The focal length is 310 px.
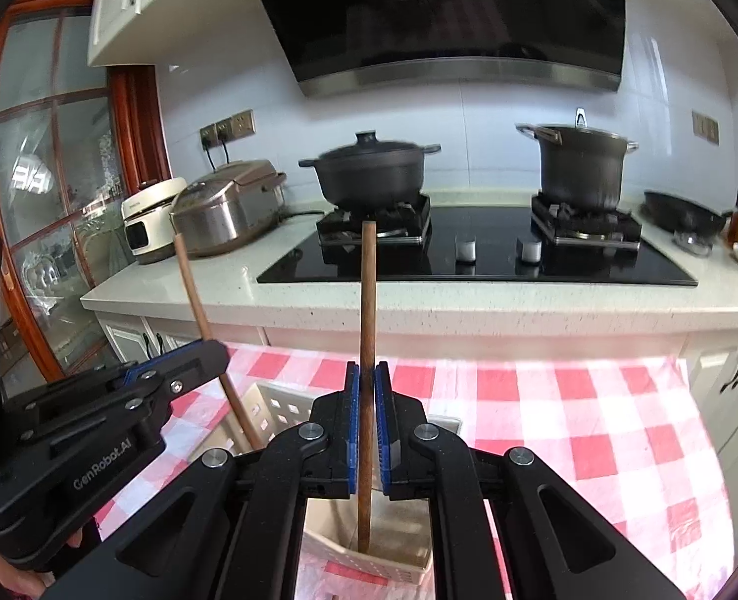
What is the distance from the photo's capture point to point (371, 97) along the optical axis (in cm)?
75.7

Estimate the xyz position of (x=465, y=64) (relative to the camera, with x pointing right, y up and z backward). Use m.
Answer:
(0.245, 0.587, -0.569)

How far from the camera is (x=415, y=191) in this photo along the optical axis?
587 mm

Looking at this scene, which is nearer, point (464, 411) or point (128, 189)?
point (464, 411)

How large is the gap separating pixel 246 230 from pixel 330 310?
0.455 metres

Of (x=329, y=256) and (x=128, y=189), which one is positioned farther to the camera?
(x=128, y=189)

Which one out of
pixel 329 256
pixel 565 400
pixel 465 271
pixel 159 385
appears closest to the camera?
pixel 159 385

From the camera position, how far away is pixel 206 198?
0.627m

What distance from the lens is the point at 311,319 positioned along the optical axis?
1.376 ft

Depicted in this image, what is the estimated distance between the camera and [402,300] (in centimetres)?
39.2

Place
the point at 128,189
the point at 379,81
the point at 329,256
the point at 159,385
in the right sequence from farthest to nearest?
the point at 128,189, the point at 379,81, the point at 329,256, the point at 159,385

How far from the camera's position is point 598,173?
41.0 centimetres

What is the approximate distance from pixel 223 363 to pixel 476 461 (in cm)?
12.9

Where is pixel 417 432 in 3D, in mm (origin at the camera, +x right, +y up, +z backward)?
(14, -37, -80)

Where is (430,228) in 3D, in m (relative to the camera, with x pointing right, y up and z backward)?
(0.131, 0.152, -0.632)

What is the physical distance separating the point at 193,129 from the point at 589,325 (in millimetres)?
1344

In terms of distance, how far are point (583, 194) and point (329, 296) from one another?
0.496 metres

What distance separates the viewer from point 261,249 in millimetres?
694

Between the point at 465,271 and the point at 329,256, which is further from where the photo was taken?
the point at 329,256

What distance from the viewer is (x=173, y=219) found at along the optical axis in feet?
2.174

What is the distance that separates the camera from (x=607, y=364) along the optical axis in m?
0.337

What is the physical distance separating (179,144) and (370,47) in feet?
2.895

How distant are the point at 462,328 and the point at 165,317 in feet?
1.839
